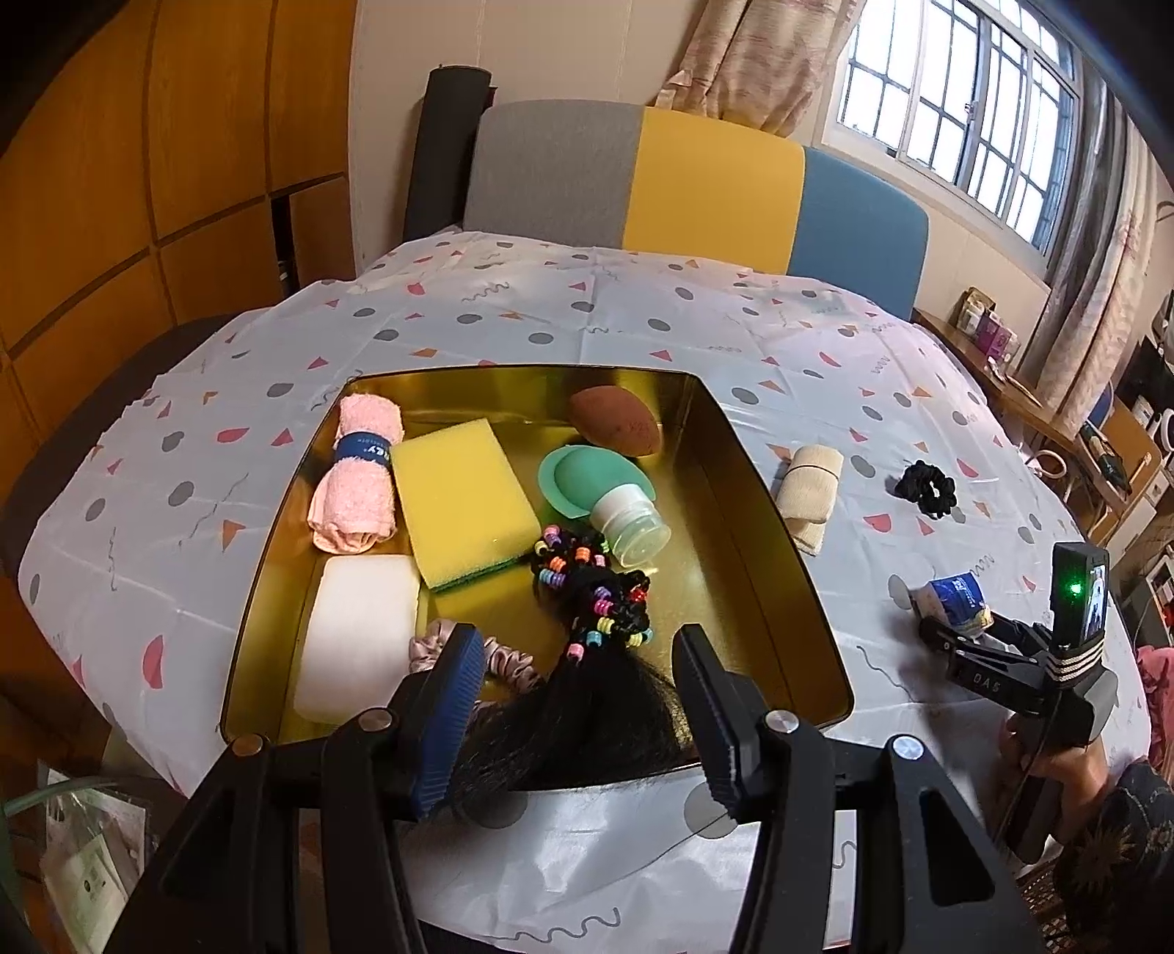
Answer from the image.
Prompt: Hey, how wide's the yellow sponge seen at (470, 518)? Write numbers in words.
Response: seven centimetres

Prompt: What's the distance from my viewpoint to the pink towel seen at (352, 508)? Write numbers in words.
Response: twenty-four centimetres

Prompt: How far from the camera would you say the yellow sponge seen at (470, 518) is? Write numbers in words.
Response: twenty-four centimetres

